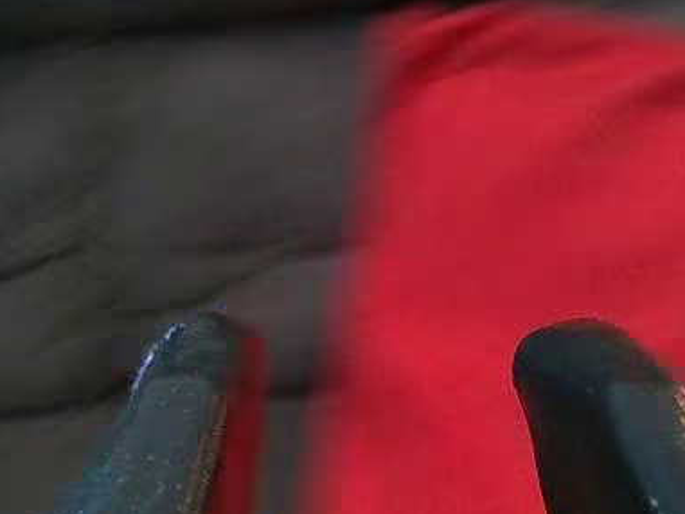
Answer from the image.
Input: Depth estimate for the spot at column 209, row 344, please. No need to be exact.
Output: 0.08 m
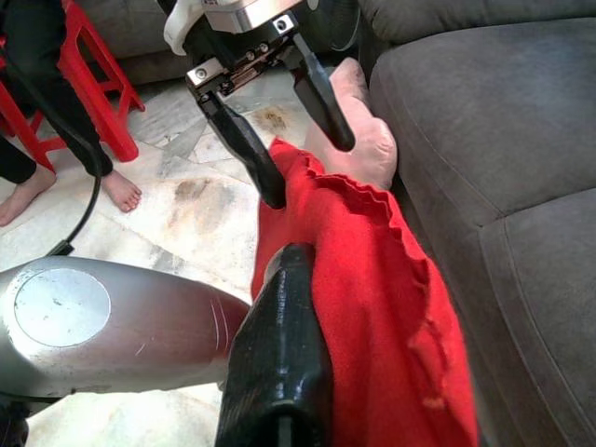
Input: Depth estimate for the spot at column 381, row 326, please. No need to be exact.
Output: 0.06 m
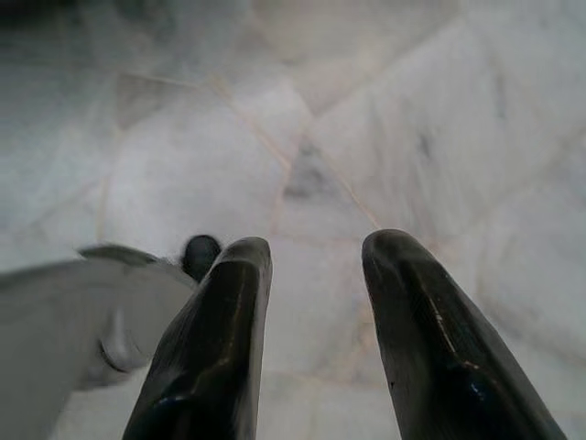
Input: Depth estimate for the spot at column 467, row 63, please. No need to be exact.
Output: 0.68 m
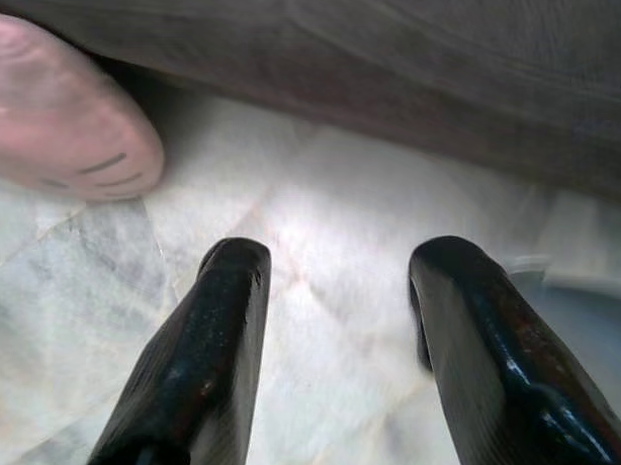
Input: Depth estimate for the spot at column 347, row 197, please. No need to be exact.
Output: 0.66 m
